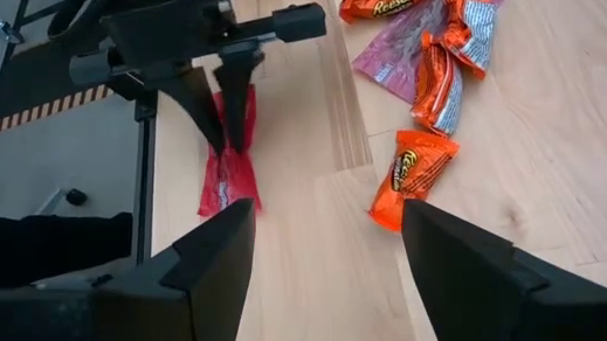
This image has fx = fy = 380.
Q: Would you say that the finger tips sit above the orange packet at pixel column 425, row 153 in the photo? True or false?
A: false
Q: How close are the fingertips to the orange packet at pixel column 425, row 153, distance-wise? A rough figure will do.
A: approximately 0.15 meters
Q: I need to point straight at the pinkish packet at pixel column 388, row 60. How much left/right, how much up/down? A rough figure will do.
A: 0.06 meters to the right, then 0.01 meters up
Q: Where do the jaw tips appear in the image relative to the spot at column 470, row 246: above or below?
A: above
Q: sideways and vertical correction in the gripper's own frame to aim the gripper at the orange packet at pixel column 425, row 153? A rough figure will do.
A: 0.07 meters to the right, then 0.03 meters down
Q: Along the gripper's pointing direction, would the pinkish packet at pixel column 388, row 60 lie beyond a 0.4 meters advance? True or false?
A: false
